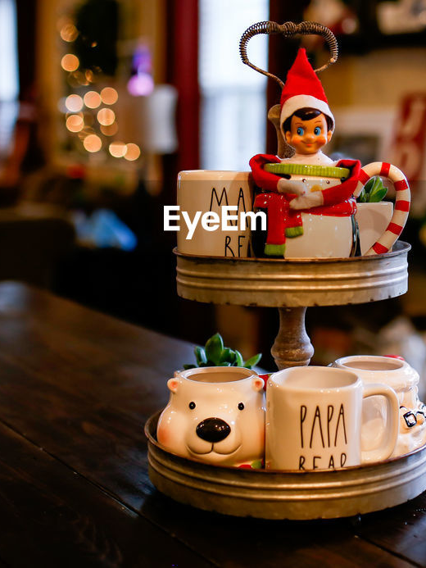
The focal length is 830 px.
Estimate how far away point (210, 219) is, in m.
0.912
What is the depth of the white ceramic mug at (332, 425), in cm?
83.4
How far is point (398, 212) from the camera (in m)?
0.930
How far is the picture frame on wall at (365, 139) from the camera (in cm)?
350.8
